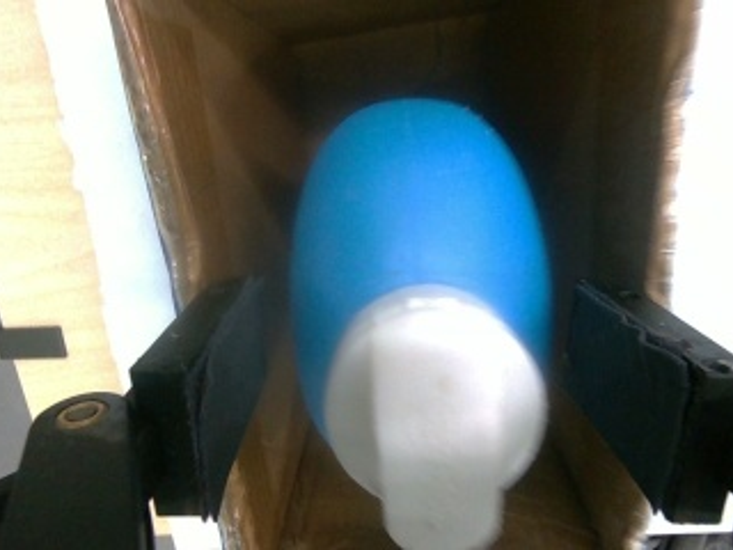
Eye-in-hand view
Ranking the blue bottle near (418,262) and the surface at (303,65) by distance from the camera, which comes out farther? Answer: The surface at (303,65).
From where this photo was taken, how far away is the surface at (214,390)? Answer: ~7.4 centimetres.
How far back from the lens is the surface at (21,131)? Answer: ~27.0 centimetres.
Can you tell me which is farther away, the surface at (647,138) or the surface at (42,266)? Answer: The surface at (42,266).
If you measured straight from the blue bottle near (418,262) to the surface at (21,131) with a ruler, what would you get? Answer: ~28.4 centimetres.
